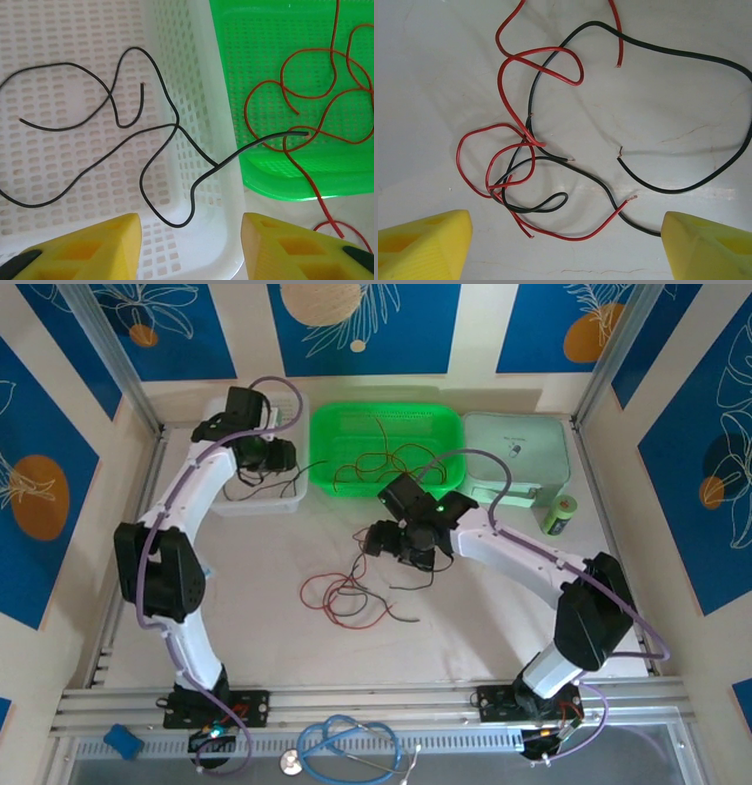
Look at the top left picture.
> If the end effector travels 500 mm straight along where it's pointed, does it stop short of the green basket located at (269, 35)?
no
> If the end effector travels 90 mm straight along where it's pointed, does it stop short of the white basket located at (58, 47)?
yes
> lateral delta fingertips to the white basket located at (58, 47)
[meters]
0.145 m left.
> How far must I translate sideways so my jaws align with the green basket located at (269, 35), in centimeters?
Best guess: 10.3 cm right.
